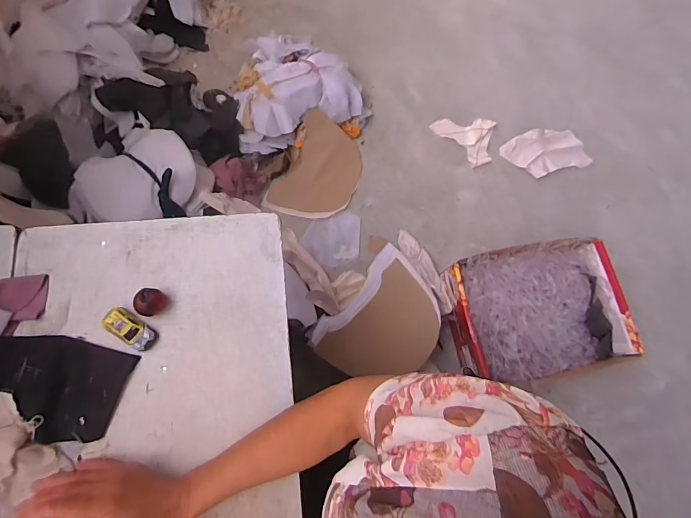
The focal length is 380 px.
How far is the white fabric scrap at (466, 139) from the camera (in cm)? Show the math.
Endpoints: (429, 126), (496, 125)
Actual span: about 19.4 cm
Span in the image = sqrt((496 - 429)^2 + (126 - 125)^2) = 67 px
Depth = focal length * actual span / span in the image = 380 * 19.4 / 67 = 110.0 cm
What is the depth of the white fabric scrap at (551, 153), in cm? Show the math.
Endpoints: (504, 159), (580, 140)
Actual span: about 22.7 cm
Span in the image = sqrt((580 - 504)^2 + (159 - 140)^2) = 78 px
Depth = focal length * actual span / span in the image = 380 * 22.7 / 78 = 110.6 cm
